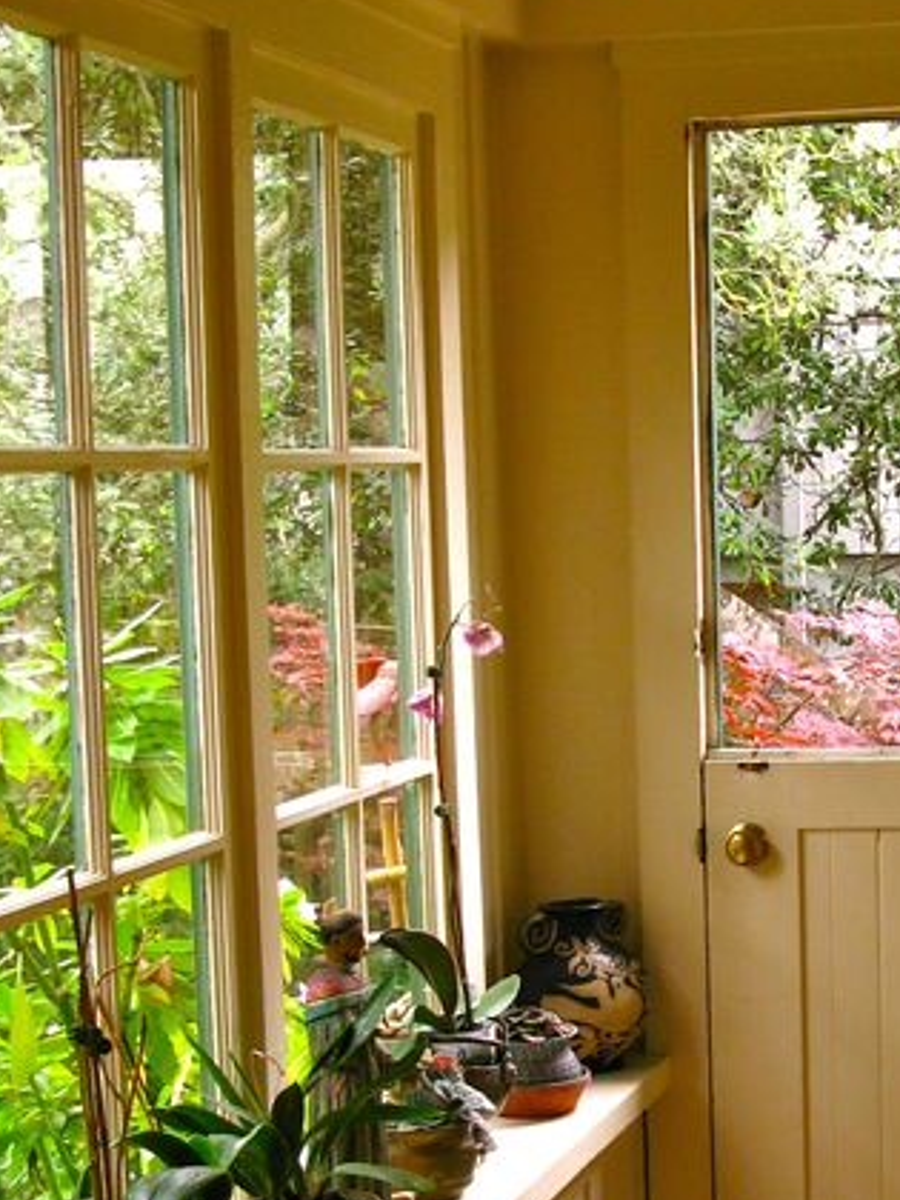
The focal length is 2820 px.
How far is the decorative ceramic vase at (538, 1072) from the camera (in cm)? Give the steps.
Opposite edges: (539, 1008), (539, 1122)
Physical size ≈ 17.9 cm
Size in the image = 1122 - 1008 = 114 px
Distance from the camera = focal length * physical size / size in the image = 2820 * 17.9 / 114 = 442.8 cm
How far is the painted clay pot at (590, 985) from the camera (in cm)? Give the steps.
Opposite edges: (593, 897), (593, 1074)
Physical size ≈ 29.6 cm
Size in the image = 1074 - 897 = 177 px
Distance from the camera = focal length * physical size / size in the image = 2820 * 29.6 / 177 = 471.6 cm
